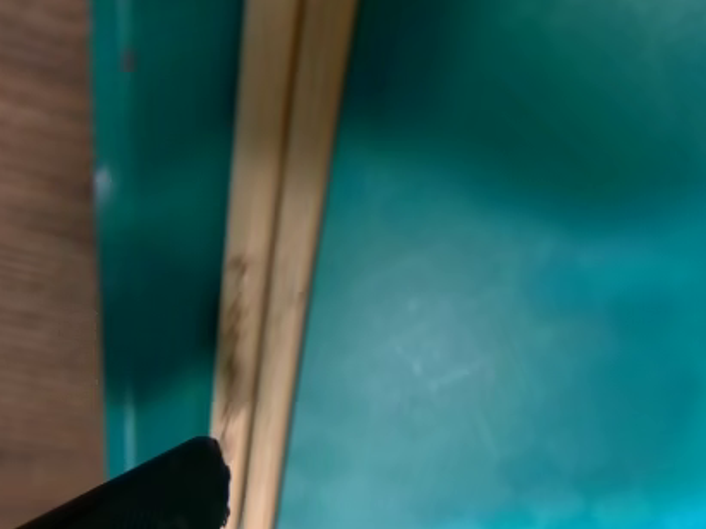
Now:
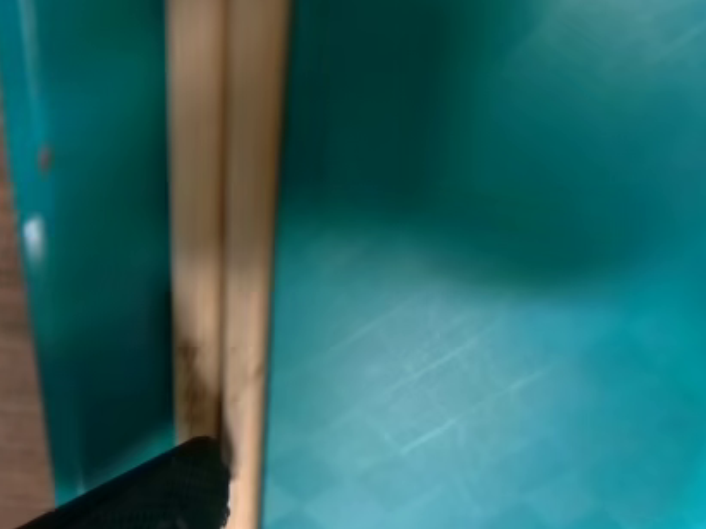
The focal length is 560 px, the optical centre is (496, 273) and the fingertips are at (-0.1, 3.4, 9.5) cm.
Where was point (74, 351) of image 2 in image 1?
[132, 261]
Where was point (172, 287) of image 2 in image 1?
[230, 193]
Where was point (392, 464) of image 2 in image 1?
[413, 402]
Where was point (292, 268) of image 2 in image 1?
[345, 191]
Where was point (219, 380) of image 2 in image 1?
[264, 298]
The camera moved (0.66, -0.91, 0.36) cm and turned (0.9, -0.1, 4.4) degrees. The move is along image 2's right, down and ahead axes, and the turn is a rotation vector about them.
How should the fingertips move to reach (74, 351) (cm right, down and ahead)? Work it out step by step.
In image 1: (132, 261)
Lens distortion: small
Without the rotation = (132, 261) rotated by (-0.9, 0.1, -4.4) degrees = (134, 298)
Parallax in x = 134 - 74 = 60 px
Pixels from centre = 134 - 496 = -362 px
Depth = (focal length · move right - pixels from centre · move ahead) / parallax = (560 · 0.66 - (-362) · 0.36) / 60 = (369.6 - (-130.32)) / 60 = 499.92 / 60 = 8.3 cm
Right of the camera = (x - centre x) · depth / focal length = (74 - 496) · 8.3 / 560 = -6.3 cm
Down from the camera = (y - centre y) · depth / focal length = (351 - 273) · 8.3 / 560 = 1.2 cm
Offset = (right, down, depth) - fingertips = (-6.3, 1.2, 8.3) - (-0.1, 3.4, 9.5) = (-6.2, -2.2, -1.2) cm
Between the fingers? no
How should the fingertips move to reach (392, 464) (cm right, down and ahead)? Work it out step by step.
In image 1: (413, 402)
Lens distortion: small
Without the rotation = (413, 402) rotated by (-0.9, 0.1, -4.4) degrees = (424, 417)
Parallax in y = 417 - 464 = -47 px
Pixels from centre = 417 - 273 = 144 px
Depth = (focal length · move down - pixels from centre · move ahead) / parallax = (560 · (-0.91) - 144 · 0.36) / (-47) = (-509.6 - 51.84) / (-47) = -561.44 / (-47) = 11.9 cm
Right of the camera = (x - centre x) · depth / focal length = (392 - 496) · 11.9 / 560 = -2.2 cm
Down from the camera = (y - centre y) · depth / focal length = (464 - 273) · 11.9 / 560 = 4.1 cm
Offset = (right, down, depth) - fingertips = (-2.2, 4.1, 11.9) - (-0.1, 3.4, 9.5) = (-2.1, 0.7, 2.4) cm
Between the fingers? no
